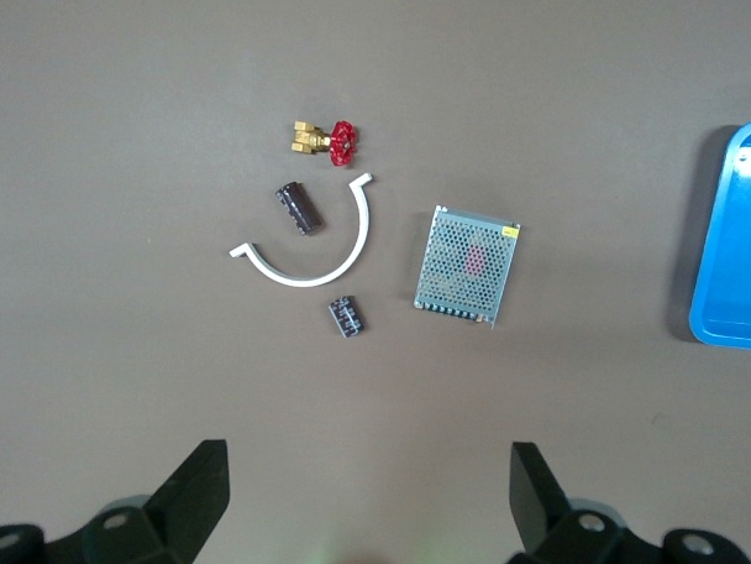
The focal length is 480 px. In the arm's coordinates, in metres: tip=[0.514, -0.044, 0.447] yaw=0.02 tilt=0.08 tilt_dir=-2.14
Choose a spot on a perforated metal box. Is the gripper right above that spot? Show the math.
Perforated metal box: at (471, 247)
Where the gripper would land: (406, 281)
Gap right in the picture: about 0.077 m
Gap up in the picture: about 0.043 m
Picture right, in the arm's axes = (cos(yaw), sin(yaw)) = (cos(0.02), sin(0.02)) = (1.000, 0.020)
Picture up, in the arm's axes = (-sin(yaw), cos(yaw)) = (-0.020, 1.000)
Move = gap right * picture right + gap up * picture up = 0.077 * (1.000, 0.020) + 0.043 * (-0.020, 1.000) = (0.076, 0.045) m
New position = tip + move = (0.514, -0.044) + (0.076, 0.045) = (0.590, 0.001) m
Length of the move = sqrt(0.076^2 + 0.045^2) = 0.088 m
Lined up (within 0.02 m)? 0.088 >= 0.02, so no
